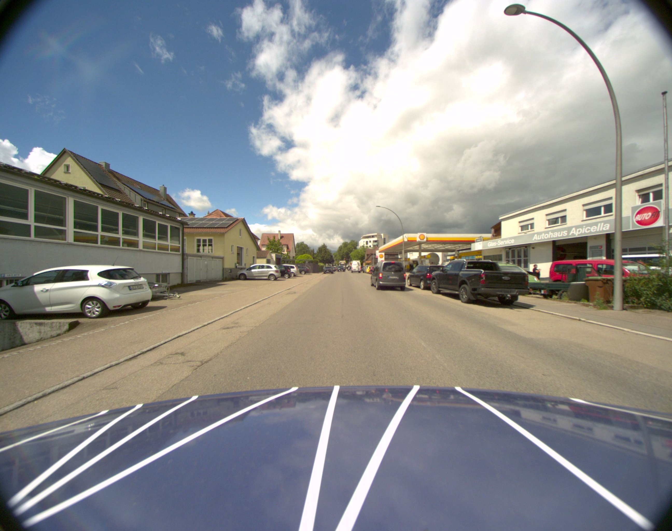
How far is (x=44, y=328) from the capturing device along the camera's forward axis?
6.11 meters

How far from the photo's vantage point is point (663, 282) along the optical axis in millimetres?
7346

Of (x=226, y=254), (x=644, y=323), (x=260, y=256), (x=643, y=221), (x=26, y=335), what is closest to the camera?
(x=26, y=335)

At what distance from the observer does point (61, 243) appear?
9.58 m

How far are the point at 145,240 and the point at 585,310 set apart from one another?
22361 millimetres

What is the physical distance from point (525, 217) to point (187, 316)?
30.2 metres

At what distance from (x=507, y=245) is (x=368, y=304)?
23.1 meters

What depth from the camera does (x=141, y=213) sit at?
41.7 ft

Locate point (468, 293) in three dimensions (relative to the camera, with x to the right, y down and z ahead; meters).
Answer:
(5.20, 1.01, 9.32)

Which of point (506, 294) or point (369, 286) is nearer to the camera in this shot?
point (506, 294)

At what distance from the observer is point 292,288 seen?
17.6 m

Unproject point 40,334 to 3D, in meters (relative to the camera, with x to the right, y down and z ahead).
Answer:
(-7.56, 1.69, 6.01)

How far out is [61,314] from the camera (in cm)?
672

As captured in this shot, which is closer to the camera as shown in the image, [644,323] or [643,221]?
[644,323]

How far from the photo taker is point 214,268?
20.1 metres

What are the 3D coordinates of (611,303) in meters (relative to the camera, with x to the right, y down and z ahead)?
(9.19, 1.18, 7.90)

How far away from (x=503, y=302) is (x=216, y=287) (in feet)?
55.6

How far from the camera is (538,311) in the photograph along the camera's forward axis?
351 inches

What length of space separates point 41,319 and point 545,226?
105 feet

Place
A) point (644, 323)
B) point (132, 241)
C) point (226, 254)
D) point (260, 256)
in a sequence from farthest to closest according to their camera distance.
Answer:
point (260, 256), point (226, 254), point (132, 241), point (644, 323)

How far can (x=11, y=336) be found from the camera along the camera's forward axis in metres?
5.99

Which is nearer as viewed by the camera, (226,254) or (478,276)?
(478,276)

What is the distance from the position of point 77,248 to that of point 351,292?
1290 cm
